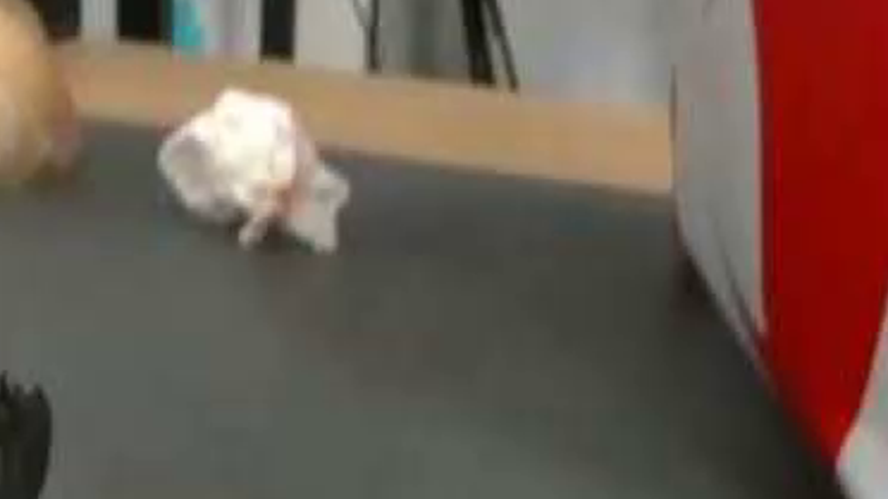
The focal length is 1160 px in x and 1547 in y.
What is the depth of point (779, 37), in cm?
27.5
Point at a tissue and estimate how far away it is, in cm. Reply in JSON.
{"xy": [251, 163], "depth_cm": 45.4}
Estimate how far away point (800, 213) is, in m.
0.275
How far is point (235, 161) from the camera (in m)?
0.457
